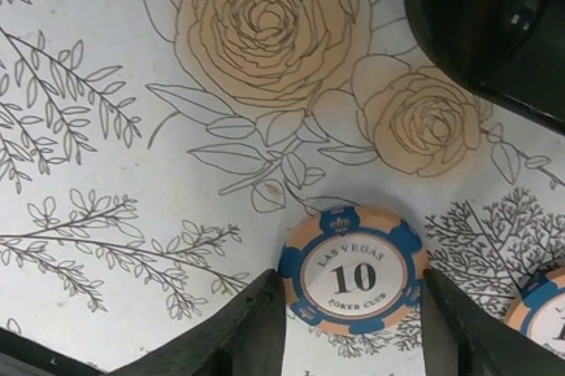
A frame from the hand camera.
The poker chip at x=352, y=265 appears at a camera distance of 14.6 cm.
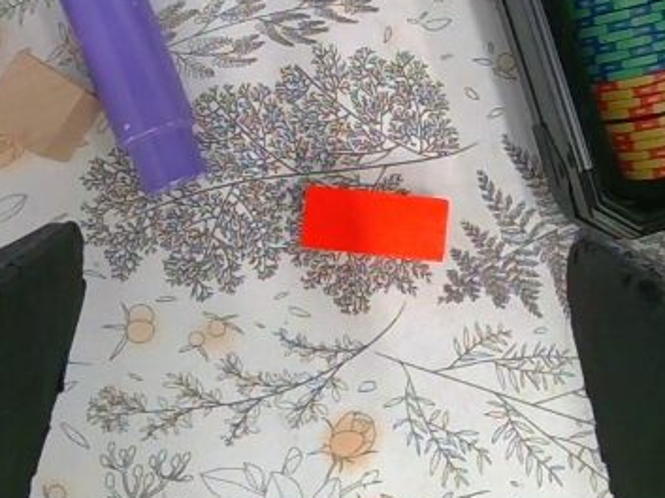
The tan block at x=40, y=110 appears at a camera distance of 29.9 cm.
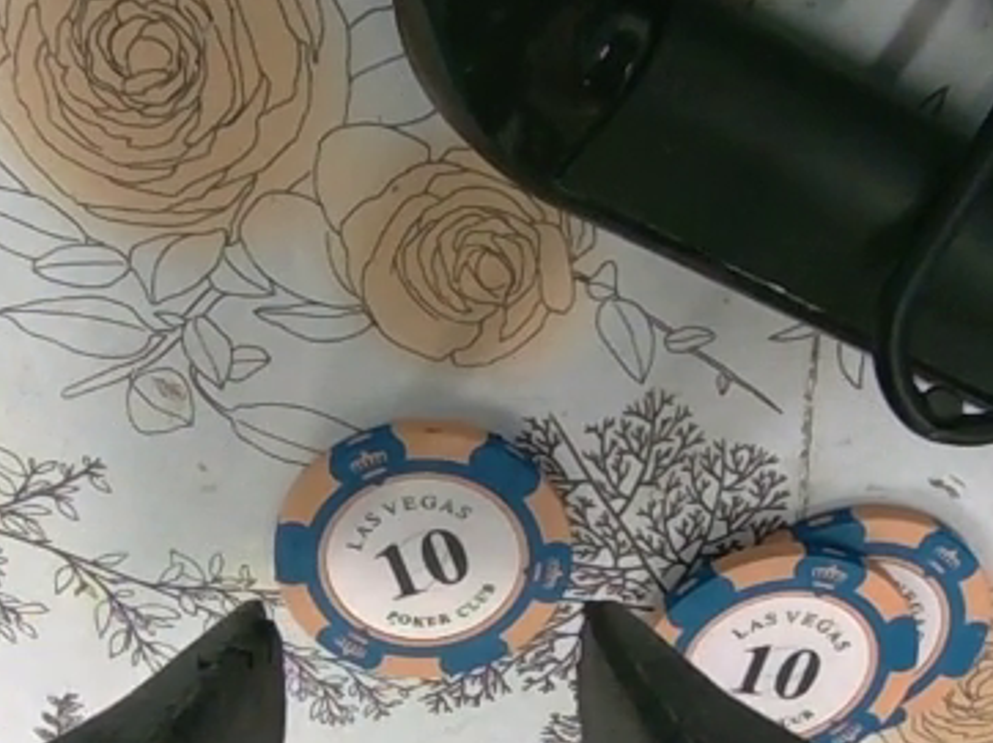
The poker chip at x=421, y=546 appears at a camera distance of 16.0 cm.
